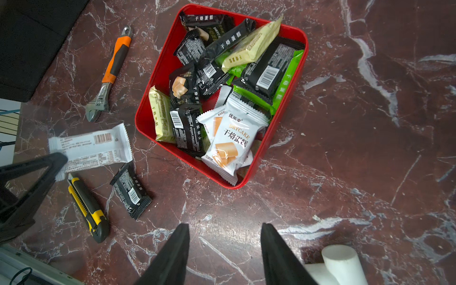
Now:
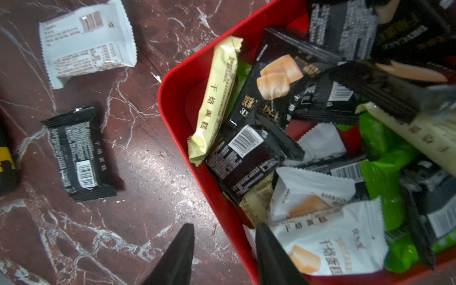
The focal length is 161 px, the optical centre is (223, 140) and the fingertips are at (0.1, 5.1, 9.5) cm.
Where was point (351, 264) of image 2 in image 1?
[246, 133]
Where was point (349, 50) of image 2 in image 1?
[198, 56]
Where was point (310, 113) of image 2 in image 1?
[210, 89]
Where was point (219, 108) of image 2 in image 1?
[159, 114]
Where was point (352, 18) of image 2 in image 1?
[189, 46]
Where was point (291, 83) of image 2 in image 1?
[183, 85]
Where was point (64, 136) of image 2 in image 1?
[119, 183]
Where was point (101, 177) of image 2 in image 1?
[141, 193]
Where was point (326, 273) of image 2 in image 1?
[242, 148]
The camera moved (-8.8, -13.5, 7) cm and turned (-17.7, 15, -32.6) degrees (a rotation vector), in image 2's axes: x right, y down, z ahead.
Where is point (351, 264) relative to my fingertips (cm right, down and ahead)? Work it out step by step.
In image 1: (246, 133)
Lens distortion: small
Corrected for the turn = (246, 133) rotated by (17.7, -15, 32.6) degrees = (220, 86)
Shift in y = 86 - 264 = -178 px
Pixels from centre = 86 - 140 = -54 px
Depth = (focal length * move down - pixels from centre * move ahead) / shift = (161 * (-13.5) - (-54) * 7) / (-178) = (-2173.5 - (-378)) / (-178) = -1795.5 / (-178) = 10.1 cm
Right of the camera ≈ 8.1 cm
Down from the camera ≈ 7.3 cm
From the fingertips = (right, down, depth) - fingertips = (8.1, 7.3, 10.1) - (0.1, 5.1, 9.5) = (8.0, 2.2, 0.6) cm
Would closing now pinch that exact spot? no
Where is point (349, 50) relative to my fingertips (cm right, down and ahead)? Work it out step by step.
In image 1: (198, 56)
Lens distortion: small
Corrected for the turn = (198, 56) rotated by (17.7, -15, 32.6) degrees = (225, -40)
Shift in x = 225 - 349 = -124 px
Pixels from centre = 225 - 223 = 2 px
Depth = (focal length * move right - pixels from centre * move ahead) / shift = (161 * (-8.8) - 2 * 7) / (-124) = (-1416.8 - 14) / (-124) = -1430.8 / (-124) = 11.5 cm
Right of the camera ≈ 9.1 cm
Down from the camera ≈ -6.0 cm
From the fingertips = (right, down, depth) - fingertips = (9.1, -6.0, 11.5) - (0.1, 5.1, 9.5) = (9.0, -11.1, 2.0) cm
Would closing now pinch that exact spot? no
